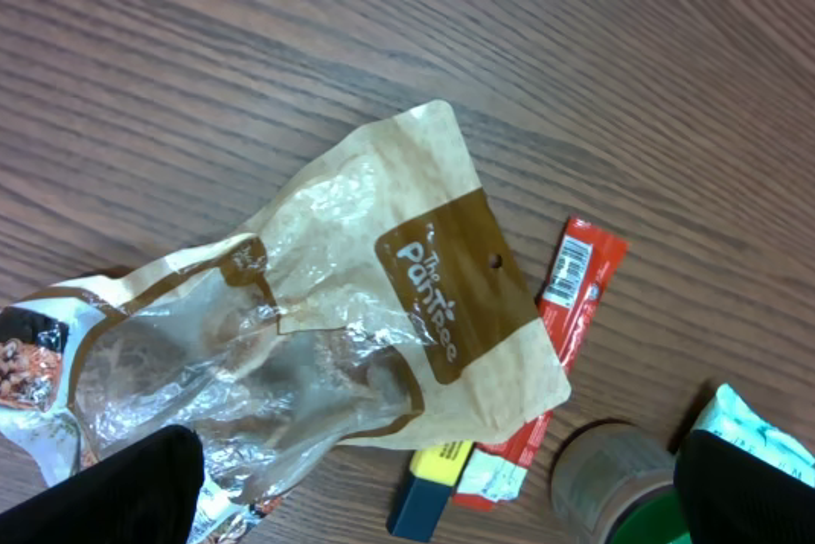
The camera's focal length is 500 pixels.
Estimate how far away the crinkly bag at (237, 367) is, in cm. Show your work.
Real size ≈ 21.3 cm
Edges: (32, 456), (509, 251)
Apparent size = √((509 - 32)² + (456 - 251)²) = 519 px
Distance = focal length × real size / apparent size = 500 × 21.3 / 519 = 20.5 cm
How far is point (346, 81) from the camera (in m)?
0.211
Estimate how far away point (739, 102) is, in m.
0.244
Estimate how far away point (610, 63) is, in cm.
22.9
